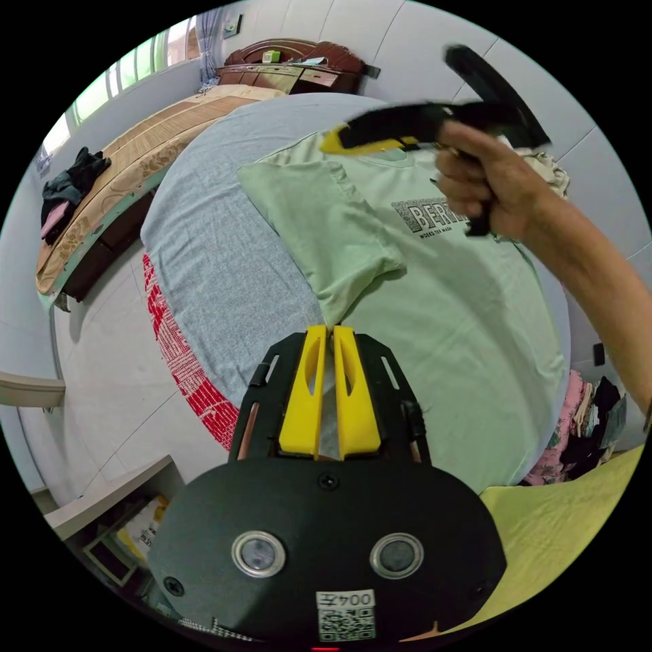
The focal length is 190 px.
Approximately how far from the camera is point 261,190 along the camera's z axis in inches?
7.73

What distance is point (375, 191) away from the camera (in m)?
0.245

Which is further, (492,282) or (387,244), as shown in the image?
(492,282)

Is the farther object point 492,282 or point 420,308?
point 492,282

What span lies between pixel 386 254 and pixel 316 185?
140mm

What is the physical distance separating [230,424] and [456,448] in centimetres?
27.3

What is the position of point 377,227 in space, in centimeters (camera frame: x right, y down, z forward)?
(6.2, -13.7, 22.1)

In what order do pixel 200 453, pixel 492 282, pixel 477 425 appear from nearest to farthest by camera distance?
pixel 200 453, pixel 477 425, pixel 492 282

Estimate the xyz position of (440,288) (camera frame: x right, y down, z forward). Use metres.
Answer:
(0.151, -0.060, 0.229)

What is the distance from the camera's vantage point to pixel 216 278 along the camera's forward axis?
0.587ft

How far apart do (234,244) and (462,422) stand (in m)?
0.358

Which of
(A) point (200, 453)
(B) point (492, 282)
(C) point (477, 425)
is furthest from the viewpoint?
(B) point (492, 282)

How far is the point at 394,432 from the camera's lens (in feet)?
0.213

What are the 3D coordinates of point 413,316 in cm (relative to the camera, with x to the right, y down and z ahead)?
(9.9, -2.0, 21.1)

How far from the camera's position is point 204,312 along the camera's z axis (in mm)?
170

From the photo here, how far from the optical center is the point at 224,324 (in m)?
0.172

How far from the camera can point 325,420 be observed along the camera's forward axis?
0.565ft

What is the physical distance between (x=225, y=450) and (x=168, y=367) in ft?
0.337

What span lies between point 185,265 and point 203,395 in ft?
0.471

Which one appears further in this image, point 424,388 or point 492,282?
point 492,282

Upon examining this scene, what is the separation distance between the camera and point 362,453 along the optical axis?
6.0 cm

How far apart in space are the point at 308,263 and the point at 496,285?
0.340m

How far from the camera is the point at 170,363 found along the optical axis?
0.156m
